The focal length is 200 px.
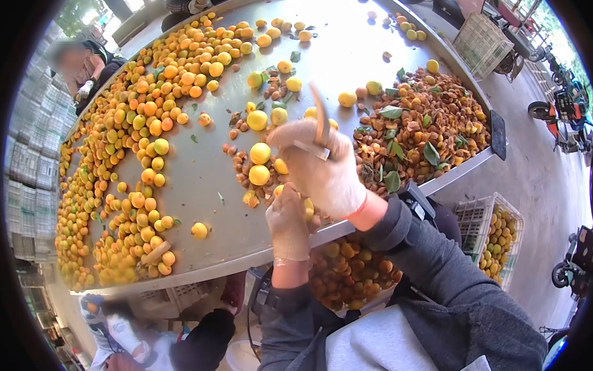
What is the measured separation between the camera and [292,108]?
48.1 centimetres

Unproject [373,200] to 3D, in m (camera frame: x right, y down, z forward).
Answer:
(0.094, 0.019, 0.228)

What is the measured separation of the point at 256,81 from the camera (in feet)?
1.508

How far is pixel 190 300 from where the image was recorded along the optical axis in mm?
627

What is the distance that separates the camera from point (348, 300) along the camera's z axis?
20.34 inches

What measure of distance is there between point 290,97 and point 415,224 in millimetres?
411

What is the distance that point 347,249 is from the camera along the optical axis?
557mm

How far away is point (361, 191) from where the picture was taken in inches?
8.85

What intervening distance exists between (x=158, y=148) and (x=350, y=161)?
507 mm

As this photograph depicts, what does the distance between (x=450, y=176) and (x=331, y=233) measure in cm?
30.6

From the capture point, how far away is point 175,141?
19.34 inches

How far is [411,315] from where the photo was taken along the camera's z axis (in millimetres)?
203

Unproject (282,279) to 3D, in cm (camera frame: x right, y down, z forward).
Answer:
(-2.2, 14.1, 27.4)

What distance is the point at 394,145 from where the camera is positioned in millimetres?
389

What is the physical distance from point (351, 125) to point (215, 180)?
14.57 inches

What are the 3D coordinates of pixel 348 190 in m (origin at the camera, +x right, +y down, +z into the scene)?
(0.055, 0.006, 0.203)
